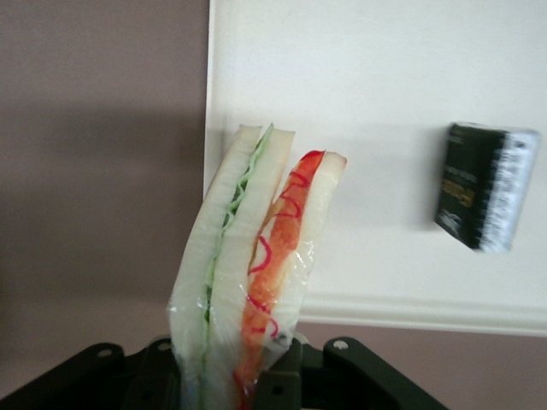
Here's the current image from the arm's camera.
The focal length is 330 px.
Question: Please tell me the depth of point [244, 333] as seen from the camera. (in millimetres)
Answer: 100 millimetres.

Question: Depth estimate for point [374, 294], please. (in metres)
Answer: 0.277 metres.

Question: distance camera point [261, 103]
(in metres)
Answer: 0.225 metres.

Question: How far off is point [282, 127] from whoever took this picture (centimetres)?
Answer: 23.0 centimetres.

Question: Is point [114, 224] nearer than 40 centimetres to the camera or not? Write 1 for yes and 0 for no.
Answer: 1

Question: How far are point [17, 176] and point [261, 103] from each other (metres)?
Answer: 0.184 metres.

